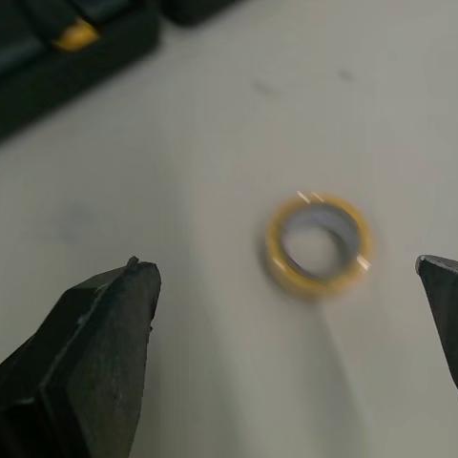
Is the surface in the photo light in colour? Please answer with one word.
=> Yes
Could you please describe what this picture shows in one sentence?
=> A yellow roll that looks like tape rests on a pale surface between two dark gripper fingers, with a blurry black object with a yellow part in the top left corner.
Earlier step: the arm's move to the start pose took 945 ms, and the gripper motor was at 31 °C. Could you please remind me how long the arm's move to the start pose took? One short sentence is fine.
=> The move to the start pose took 945 ms.
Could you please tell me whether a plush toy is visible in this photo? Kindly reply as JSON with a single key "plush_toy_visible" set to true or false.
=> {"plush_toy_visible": false}
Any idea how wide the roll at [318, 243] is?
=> around 4.5 centimetres
